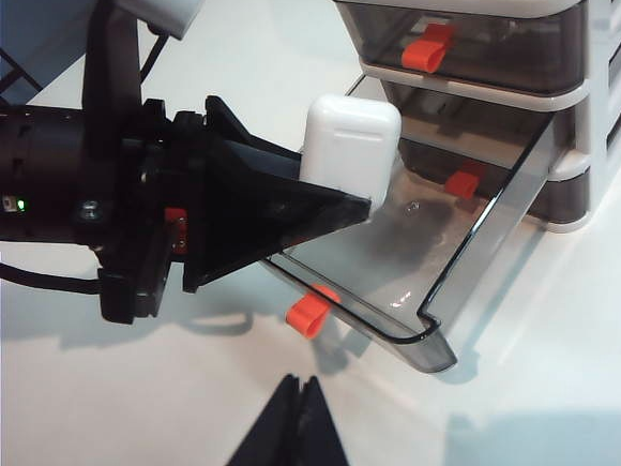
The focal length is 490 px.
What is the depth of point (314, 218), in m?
0.216
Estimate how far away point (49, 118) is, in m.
0.191
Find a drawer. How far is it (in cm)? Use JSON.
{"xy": [471, 253], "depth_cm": 20.2}
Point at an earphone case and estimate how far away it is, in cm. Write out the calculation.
Position in the image: (348, 149)
Edges: (340, 191), (358, 98)
Span in the image = √((358 − 340)² + (191 − 98)²) = 95 px
Physical span ≈ 4.2 cm
Depth = focal length × physical span ÷ span in the image = 490 × 4.2 ÷ 95 = 21.7 cm
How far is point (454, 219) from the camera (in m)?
0.323
